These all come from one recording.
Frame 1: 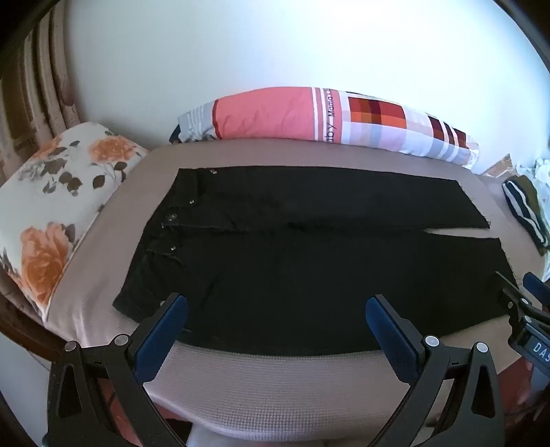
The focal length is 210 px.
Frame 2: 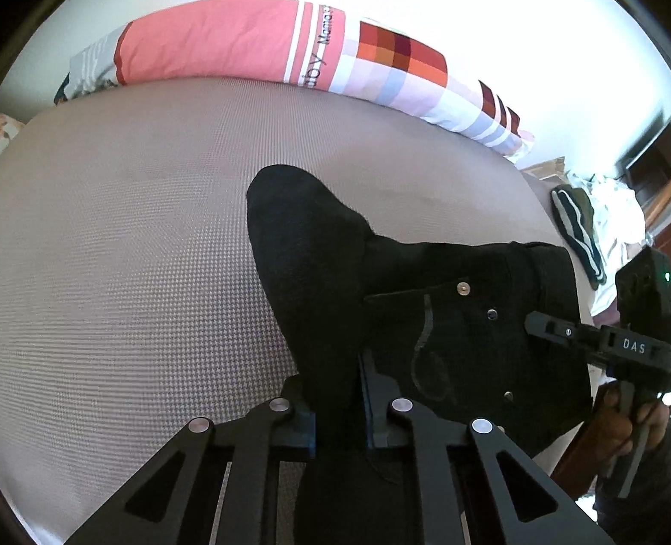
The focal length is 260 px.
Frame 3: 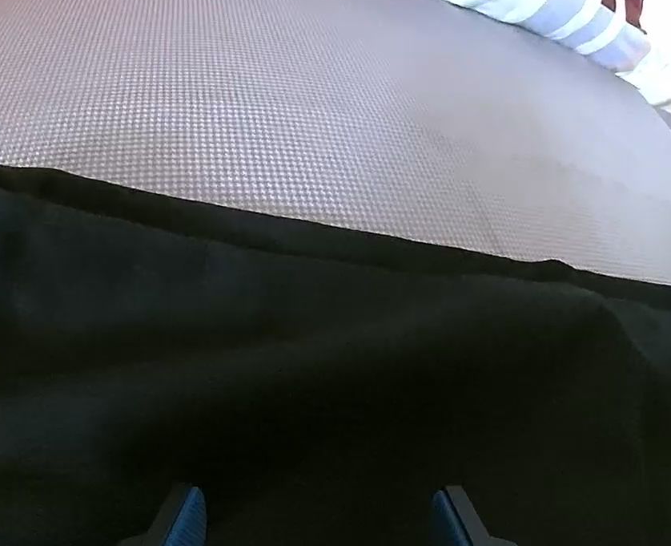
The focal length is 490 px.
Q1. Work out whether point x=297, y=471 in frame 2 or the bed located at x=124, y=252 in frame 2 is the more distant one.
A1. The bed located at x=124, y=252 in frame 2 lies farther out.

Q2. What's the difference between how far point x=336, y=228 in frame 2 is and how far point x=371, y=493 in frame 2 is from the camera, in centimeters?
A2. Close to 5.1 cm.

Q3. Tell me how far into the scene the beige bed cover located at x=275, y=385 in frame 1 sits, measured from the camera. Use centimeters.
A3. 19.0 cm or so.

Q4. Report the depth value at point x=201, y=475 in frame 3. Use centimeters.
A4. Maybe 12.2 cm.

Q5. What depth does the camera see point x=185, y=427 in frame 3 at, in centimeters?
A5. Roughly 12.4 cm.

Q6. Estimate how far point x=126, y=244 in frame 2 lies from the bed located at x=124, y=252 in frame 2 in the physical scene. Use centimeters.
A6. My estimate is 0.7 cm.

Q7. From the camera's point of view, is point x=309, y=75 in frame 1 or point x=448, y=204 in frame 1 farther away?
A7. Looks like point x=309, y=75 in frame 1.

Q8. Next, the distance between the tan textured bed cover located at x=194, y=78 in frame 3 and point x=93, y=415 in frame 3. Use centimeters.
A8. Just about 17.5 cm.

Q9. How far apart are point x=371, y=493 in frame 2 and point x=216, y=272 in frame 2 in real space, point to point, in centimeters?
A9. Around 17.0 cm.

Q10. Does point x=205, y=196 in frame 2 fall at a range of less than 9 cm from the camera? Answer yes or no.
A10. No

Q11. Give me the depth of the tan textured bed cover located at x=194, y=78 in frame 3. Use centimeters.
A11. Looks like 22.6 cm.

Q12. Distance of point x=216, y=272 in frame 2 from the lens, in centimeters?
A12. 17.4 cm, roughly.

